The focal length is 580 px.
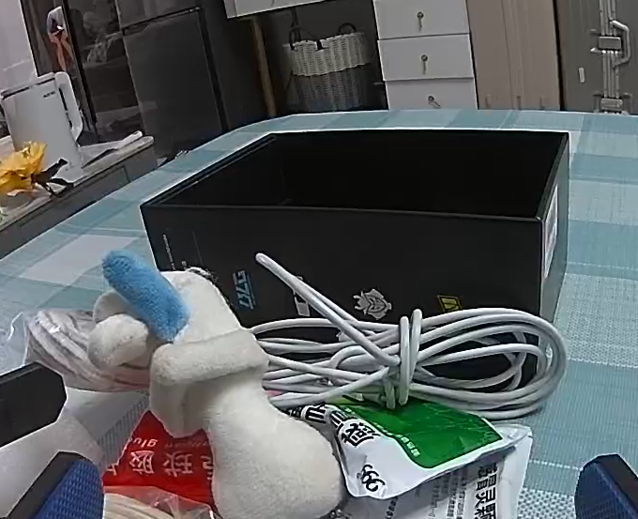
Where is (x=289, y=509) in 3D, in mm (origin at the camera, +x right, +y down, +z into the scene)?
(-8, 66, 143)

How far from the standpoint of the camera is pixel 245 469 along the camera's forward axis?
147 mm

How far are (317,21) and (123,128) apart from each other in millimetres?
1232

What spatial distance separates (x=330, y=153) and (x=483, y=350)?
172 mm

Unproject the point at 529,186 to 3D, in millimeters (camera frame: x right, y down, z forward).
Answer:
(104, -37, 271)

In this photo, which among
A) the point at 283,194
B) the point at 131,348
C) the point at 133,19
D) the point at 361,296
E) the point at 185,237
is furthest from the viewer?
the point at 133,19

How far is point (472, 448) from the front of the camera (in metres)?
0.165

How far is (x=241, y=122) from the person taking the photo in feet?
8.025

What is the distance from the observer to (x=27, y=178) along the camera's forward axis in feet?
3.199

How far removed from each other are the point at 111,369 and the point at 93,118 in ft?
10.616

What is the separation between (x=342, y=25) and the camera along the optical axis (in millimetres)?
2361

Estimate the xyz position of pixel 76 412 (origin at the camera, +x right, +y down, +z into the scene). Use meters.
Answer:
(-0.112, 0.068, 0.242)

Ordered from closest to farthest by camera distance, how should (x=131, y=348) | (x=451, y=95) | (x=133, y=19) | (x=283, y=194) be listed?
(x=131, y=348)
(x=283, y=194)
(x=451, y=95)
(x=133, y=19)

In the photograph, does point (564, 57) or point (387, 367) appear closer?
point (387, 367)

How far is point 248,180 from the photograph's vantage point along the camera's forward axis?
319 millimetres

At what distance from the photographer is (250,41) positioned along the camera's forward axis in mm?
2366

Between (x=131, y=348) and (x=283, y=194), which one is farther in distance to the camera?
(x=283, y=194)

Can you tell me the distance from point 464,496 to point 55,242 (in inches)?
16.52

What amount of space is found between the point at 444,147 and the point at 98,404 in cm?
20.9

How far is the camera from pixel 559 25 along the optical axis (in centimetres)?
166.9

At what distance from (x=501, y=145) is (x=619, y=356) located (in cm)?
11.7

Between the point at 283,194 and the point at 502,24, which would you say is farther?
the point at 502,24

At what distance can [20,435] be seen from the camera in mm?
143
